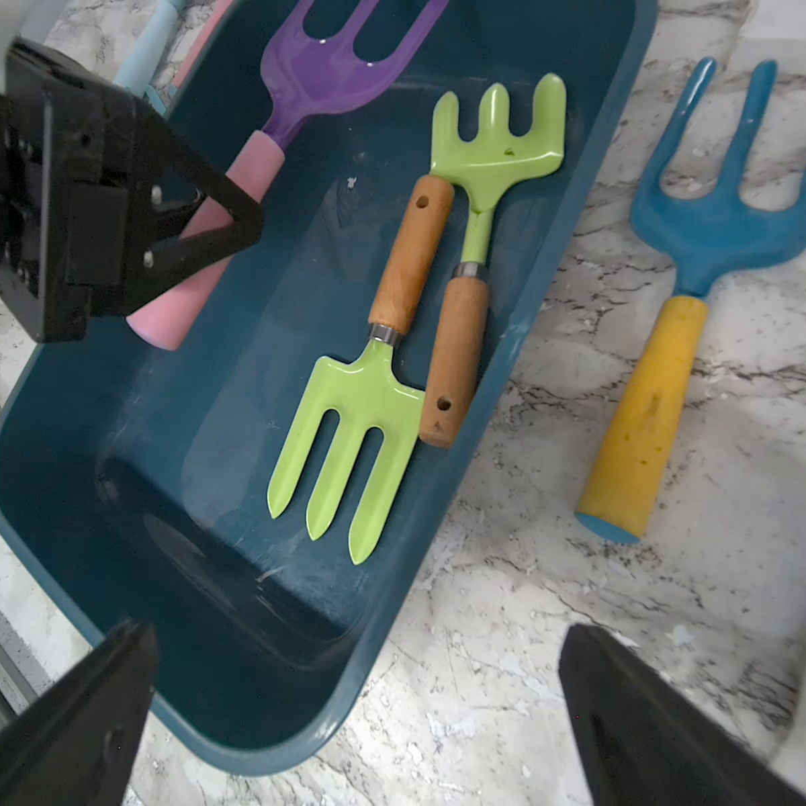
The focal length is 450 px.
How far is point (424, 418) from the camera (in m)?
0.209
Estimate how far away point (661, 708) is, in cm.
6.9
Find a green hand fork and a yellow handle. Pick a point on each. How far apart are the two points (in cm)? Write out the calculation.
Green hand fork: at (371, 401), depth ≈ 23.6 cm
Yellow handle: at (617, 502), depth ≈ 17.7 cm
Difference in the image plane ≈ 10.0 cm
Depth difference = 23.6 − 17.7 = 5.9 cm
Total distance = √(difference in the image plane² + depth difference²) = √(10.0² + 5.9²) = 11.6 cm
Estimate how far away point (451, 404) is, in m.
0.206
